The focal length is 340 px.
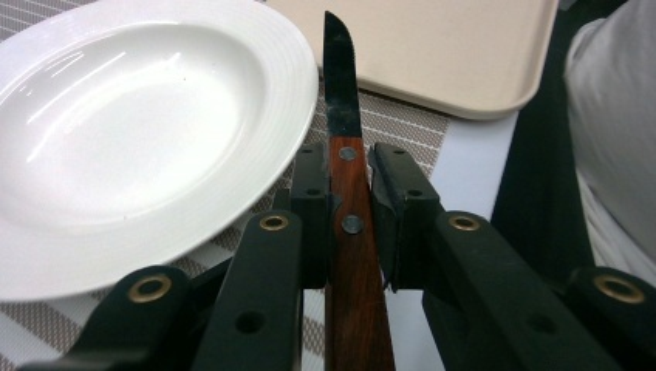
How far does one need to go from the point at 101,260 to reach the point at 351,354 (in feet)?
0.348

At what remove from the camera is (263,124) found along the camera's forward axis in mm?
167

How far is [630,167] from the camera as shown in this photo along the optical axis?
218 millimetres

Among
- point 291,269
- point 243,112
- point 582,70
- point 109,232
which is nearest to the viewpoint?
point 291,269

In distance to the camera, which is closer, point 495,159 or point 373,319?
point 373,319

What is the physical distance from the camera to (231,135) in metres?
0.188

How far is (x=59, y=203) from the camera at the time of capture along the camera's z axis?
0.167 meters

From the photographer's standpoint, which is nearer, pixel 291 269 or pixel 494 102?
pixel 291 269

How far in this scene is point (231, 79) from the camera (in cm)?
20.9

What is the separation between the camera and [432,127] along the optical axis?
19.3 cm

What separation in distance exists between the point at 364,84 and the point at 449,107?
5.2cm

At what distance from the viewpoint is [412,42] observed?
0.233 m

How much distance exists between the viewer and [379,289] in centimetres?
8.2

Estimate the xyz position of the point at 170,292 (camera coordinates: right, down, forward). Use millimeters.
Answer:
(-28, 19, 59)

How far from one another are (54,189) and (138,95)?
75mm

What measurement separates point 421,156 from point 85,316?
0.177 metres

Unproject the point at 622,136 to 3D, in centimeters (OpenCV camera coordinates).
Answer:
(20.0, -3.2, 22.4)
